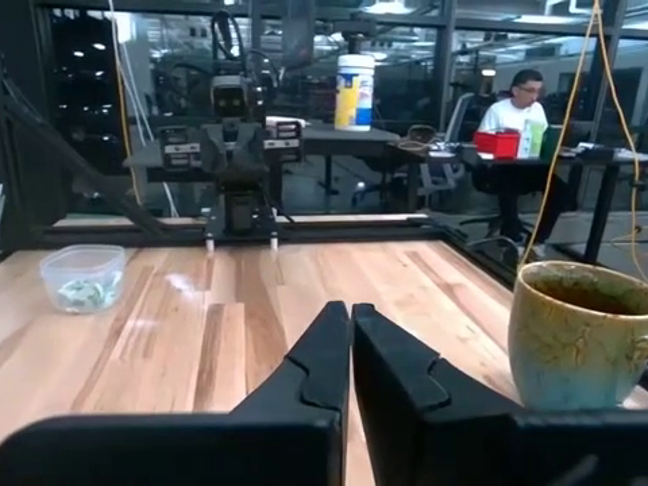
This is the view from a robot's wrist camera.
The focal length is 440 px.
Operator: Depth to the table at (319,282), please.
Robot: 0.612 meters.
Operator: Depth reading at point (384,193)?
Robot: 3.293 meters.
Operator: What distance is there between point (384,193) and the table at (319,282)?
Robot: 2.752 meters.
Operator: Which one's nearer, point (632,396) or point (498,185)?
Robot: Point (632,396).
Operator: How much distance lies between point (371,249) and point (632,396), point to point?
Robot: 0.431 meters.
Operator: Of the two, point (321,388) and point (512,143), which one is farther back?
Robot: Point (512,143).
